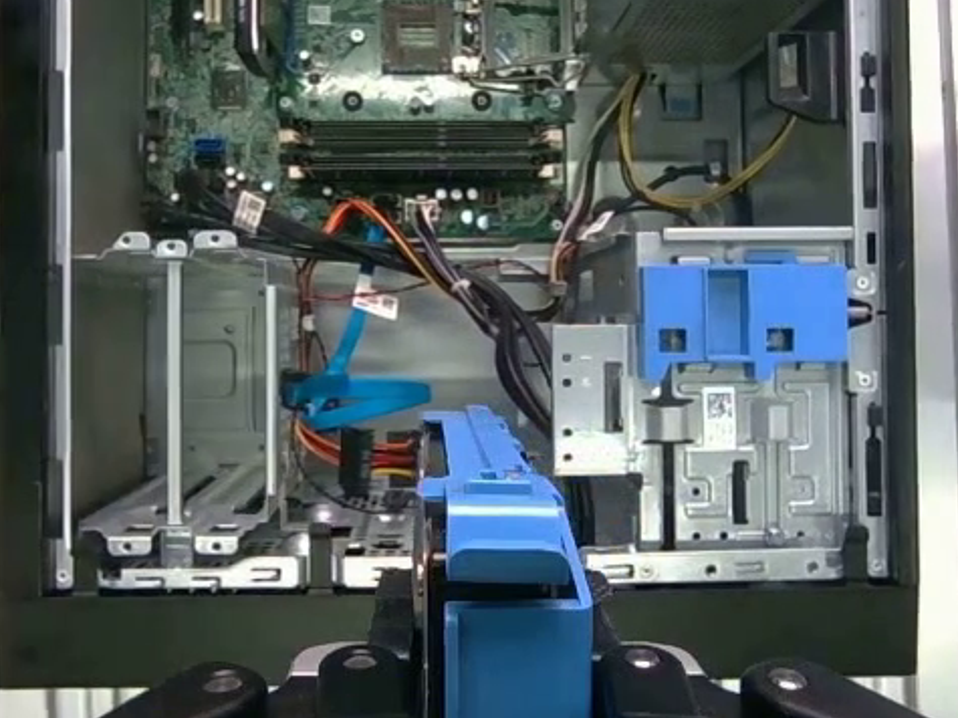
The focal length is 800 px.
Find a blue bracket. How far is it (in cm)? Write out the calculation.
Location: (769, 311)
Edges: (643, 318), (847, 315)
Span in the image = sqrt((847 - 643)**2 + (318 - 315)**2) = 204 px
Real span ~ 8.1 cm
Depth = focal length * real span / span in the image = 800 * 8.1 / 204 = 31.8 cm
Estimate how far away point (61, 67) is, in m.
0.312
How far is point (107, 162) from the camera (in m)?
0.379
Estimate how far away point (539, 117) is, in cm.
46.2
